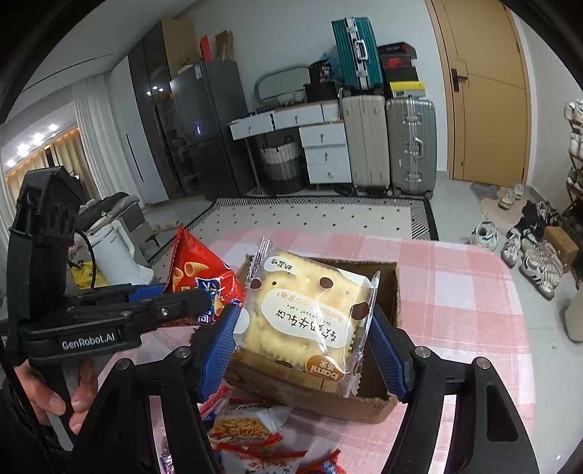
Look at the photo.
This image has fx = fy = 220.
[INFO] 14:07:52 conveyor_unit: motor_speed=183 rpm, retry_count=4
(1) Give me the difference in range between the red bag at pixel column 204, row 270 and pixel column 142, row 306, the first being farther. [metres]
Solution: 0.055 metres.
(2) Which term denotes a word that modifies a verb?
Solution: An adverb.
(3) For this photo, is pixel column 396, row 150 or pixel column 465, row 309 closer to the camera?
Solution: Pixel column 465, row 309.
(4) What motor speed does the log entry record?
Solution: The log entry records a motor speed of 183 rpm.
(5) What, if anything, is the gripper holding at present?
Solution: The gripper is holding a clear plastic package with a round, pale yellow design edged in brown.
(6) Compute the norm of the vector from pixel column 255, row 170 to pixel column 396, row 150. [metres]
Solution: 1.564 metres.
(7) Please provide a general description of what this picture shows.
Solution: A black gripper holds a packaged item above an open cardboard box on a pink checked surface, with suitcases, drawers, shoes and a wooden door in the room behind.
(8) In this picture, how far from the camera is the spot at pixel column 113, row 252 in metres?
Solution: 0.693 metres.
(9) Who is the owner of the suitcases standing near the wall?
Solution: The photo cannot reveal that.
